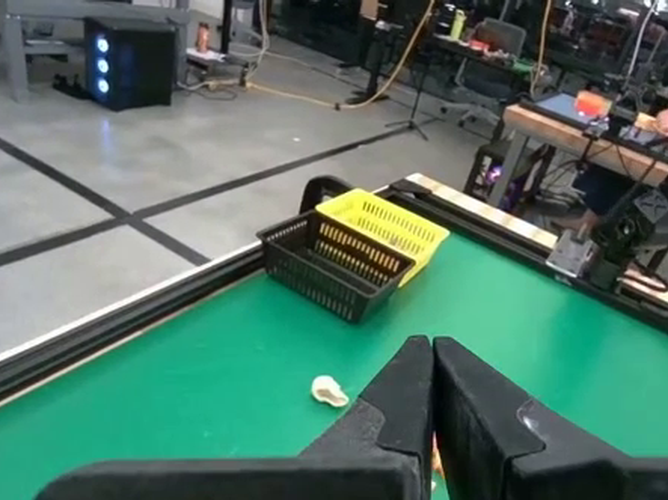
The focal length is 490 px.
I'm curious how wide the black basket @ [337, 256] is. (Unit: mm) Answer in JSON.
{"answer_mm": 156}
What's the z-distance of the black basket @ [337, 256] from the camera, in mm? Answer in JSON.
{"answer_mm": 617}
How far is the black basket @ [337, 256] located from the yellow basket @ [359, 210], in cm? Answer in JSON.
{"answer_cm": 10.1}
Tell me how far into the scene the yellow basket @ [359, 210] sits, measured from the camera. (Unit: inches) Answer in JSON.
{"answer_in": 27.1}
